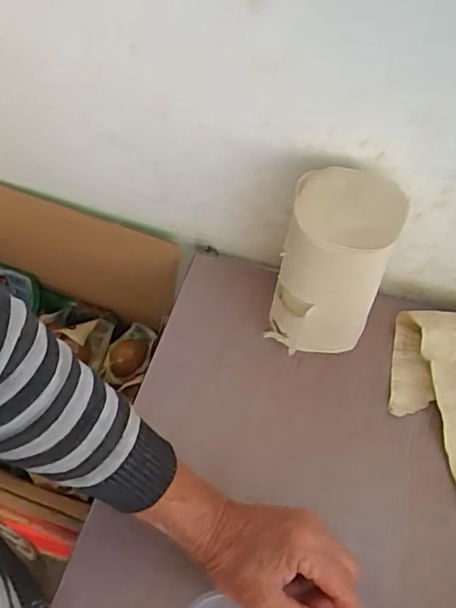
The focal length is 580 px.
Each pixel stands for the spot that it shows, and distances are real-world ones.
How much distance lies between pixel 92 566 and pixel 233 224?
12.60 inches

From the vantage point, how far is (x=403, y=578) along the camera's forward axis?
1.378 feet

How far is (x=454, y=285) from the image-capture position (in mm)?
509

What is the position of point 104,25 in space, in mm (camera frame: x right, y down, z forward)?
(-83, -186, 407)

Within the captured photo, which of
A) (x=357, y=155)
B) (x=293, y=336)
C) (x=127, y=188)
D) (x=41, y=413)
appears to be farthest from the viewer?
(x=127, y=188)

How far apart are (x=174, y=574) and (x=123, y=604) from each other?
0.041 m

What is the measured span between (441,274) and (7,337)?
14.42 inches

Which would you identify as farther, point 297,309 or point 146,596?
point 297,309

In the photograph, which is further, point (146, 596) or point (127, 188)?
point (127, 188)

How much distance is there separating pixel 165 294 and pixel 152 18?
287mm

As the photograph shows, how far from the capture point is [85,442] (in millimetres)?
332

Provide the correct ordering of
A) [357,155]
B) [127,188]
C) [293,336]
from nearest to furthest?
[357,155]
[293,336]
[127,188]

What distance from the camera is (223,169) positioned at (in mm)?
500

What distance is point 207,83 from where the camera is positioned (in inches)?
17.08

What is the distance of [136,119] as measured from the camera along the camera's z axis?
0.486 metres

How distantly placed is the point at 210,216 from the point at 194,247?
47 mm

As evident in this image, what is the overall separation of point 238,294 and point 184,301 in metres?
0.051

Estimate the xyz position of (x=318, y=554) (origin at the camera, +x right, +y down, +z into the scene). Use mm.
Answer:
(58, 160, 354)

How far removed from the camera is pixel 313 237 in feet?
1.331

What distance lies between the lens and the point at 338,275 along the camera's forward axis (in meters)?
0.408

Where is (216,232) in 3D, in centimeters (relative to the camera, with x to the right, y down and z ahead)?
(-1.1, -6.7, 56.4)

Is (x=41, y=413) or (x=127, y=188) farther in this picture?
(x=127, y=188)

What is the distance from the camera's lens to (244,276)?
55.5cm
